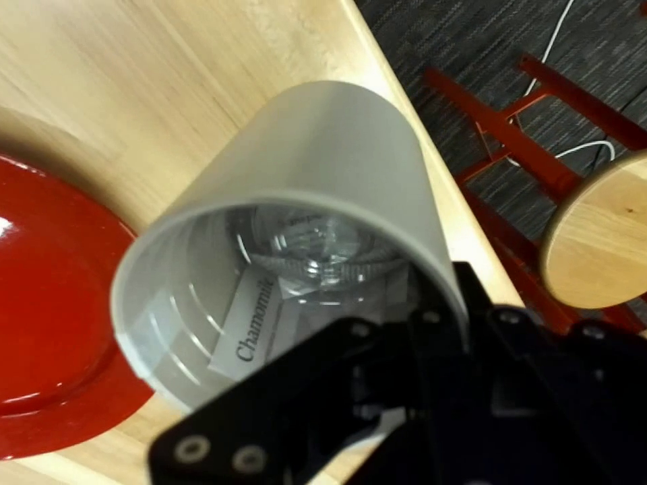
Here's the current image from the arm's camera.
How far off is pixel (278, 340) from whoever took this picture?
The depth is 20.0 cm.
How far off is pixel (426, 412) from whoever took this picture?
8.4 cm.
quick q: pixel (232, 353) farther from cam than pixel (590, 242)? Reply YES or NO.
NO
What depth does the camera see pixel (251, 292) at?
The camera is 20.9 cm from pixel (251, 292).
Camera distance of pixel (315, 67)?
I'd say 28.8 cm.
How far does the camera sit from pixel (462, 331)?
12.5 cm or so.
